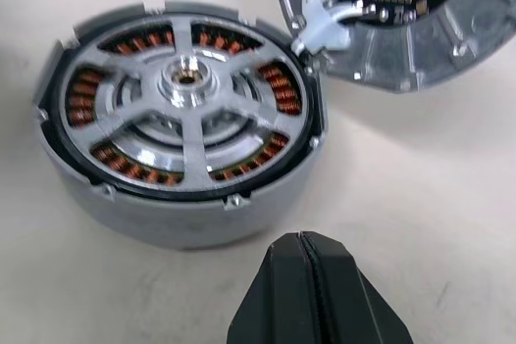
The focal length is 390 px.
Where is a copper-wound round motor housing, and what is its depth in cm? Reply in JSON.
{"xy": [181, 119], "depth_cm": 12.0}
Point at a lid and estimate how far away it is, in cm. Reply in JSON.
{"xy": [399, 30], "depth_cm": 11.8}
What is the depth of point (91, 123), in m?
0.12
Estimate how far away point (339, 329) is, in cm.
6.1
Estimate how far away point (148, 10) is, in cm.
14.2
